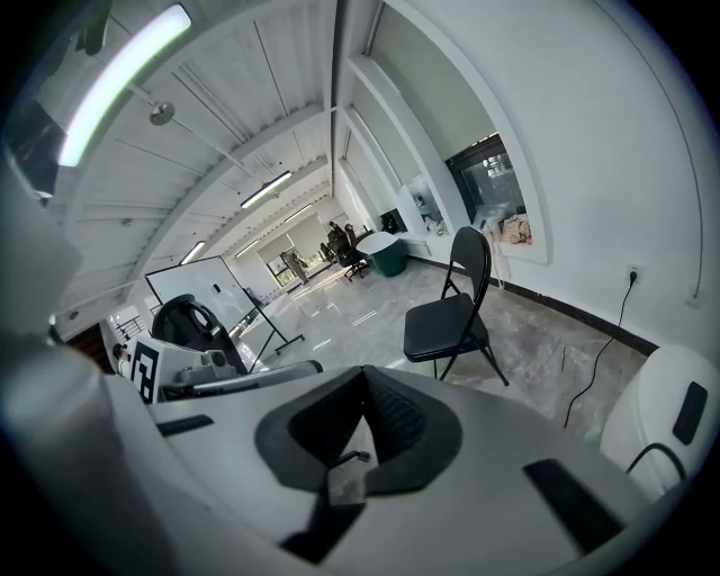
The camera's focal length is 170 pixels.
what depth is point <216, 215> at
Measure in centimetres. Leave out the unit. 294.9
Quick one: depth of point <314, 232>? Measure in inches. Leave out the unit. 191.6
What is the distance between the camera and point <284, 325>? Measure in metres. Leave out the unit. 2.786
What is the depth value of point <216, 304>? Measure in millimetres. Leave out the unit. 1569
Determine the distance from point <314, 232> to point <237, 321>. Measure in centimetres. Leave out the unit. 368.2
